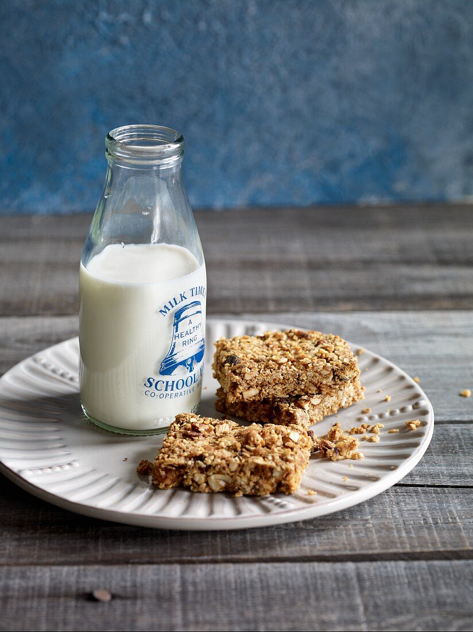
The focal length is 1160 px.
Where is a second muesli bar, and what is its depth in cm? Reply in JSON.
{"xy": [292, 405], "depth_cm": 55.2}
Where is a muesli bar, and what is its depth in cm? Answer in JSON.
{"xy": [232, 457], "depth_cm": 50.0}
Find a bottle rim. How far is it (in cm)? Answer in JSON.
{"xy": [144, 144], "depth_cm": 54.4}
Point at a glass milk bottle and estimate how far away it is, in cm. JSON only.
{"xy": [142, 289], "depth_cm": 52.6}
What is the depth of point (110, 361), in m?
0.54
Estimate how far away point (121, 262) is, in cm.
53.7
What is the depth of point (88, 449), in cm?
53.7
